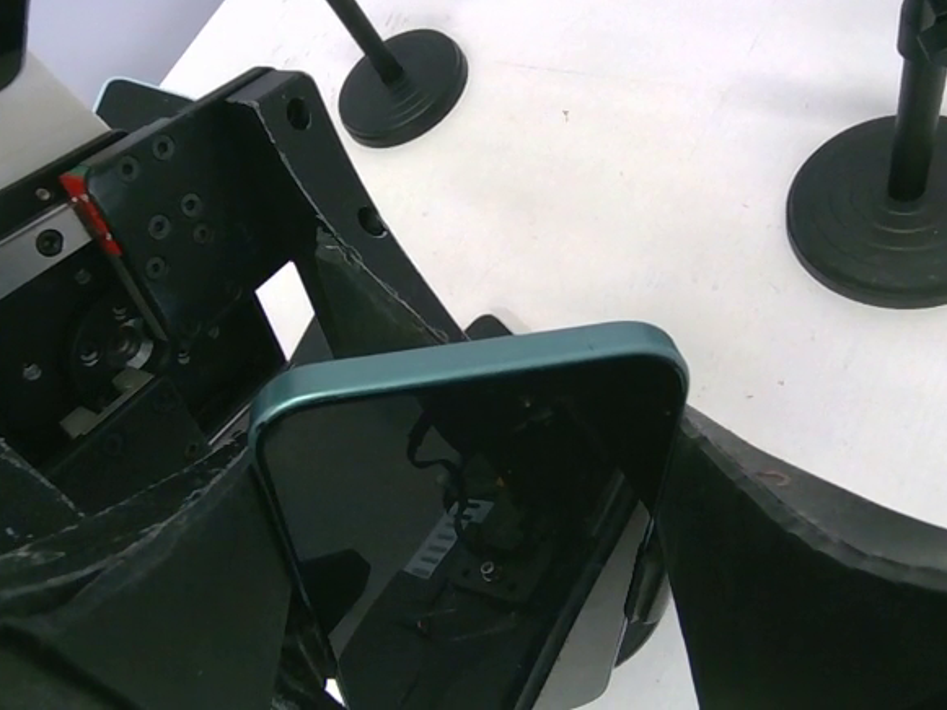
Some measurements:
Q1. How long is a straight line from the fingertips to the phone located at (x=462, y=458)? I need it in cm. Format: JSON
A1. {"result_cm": 3.6}

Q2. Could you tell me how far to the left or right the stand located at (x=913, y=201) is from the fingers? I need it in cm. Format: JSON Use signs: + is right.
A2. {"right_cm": 22.0}

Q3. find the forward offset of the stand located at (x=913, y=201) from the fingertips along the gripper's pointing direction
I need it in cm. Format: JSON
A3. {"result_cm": 19.5}

